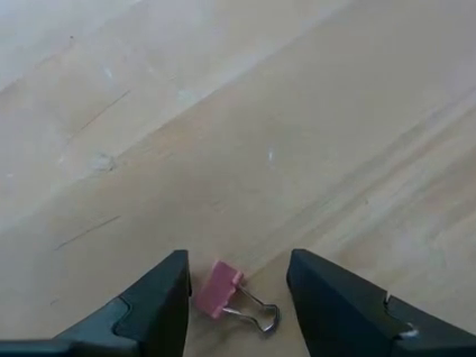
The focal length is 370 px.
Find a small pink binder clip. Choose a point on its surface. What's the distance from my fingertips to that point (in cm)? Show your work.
Where the fingertips would meet: at (248, 268), depth: about 11.0 cm
Small pink binder clip: at (213, 296), depth: about 9.9 cm
Ahead = object depth - fingertip depth = 9.9 - 11.0 = -1.1 cm
Right of the fingertips: about -1.0 cm
Down from the fingertips: about 0.6 cm
Straight-line distance = sqrt(ahead^2 + right^2 + down^2) = sqrt((-1.1)^2 + (-1.0)^2 + 0.6^2) = 1.6 cm
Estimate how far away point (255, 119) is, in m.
0.10
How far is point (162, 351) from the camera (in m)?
0.07
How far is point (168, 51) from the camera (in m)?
0.11
